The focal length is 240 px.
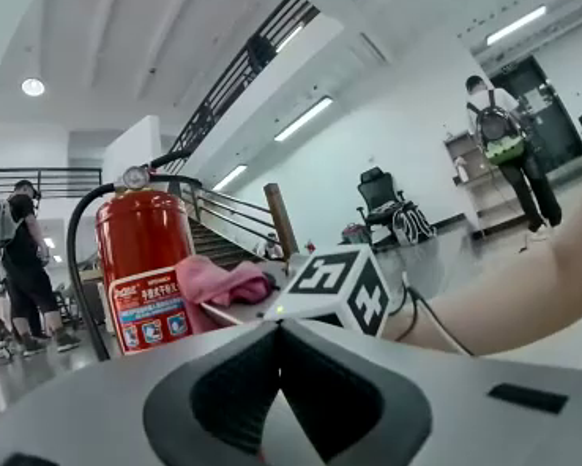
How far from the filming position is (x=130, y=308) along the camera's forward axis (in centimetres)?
21.9

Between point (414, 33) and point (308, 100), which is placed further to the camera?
point (308, 100)

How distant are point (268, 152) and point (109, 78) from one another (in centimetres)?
524.6

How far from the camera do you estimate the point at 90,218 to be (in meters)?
4.521

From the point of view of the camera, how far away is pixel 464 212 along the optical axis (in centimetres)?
260.9

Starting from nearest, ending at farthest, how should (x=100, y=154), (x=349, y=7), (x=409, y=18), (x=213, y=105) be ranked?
(x=349, y=7)
(x=409, y=18)
(x=213, y=105)
(x=100, y=154)

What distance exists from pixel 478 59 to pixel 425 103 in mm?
2106

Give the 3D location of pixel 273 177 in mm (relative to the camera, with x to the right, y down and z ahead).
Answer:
(-352, -1129, 4721)

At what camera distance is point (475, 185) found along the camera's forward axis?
96.96 inches

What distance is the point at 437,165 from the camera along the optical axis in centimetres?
272.0

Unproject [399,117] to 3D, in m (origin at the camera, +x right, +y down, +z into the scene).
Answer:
(1.536, -1.580, 2.924)

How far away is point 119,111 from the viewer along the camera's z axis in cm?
538.4

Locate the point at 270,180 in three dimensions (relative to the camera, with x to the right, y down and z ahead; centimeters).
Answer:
(-42.3, -107.9, 479.3)

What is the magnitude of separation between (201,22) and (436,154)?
19.664 feet

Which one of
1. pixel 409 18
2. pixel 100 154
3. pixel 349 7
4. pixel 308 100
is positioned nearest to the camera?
pixel 349 7

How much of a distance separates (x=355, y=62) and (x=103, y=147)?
730.6 centimetres

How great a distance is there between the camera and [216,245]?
343.4 centimetres

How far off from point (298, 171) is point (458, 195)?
264.2 cm

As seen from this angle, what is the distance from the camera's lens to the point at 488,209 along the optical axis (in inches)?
95.15

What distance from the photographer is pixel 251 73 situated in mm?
3360

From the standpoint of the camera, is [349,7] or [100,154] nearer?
[349,7]

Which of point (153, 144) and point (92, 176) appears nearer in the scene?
point (153, 144)

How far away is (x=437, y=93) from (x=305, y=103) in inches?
78.46
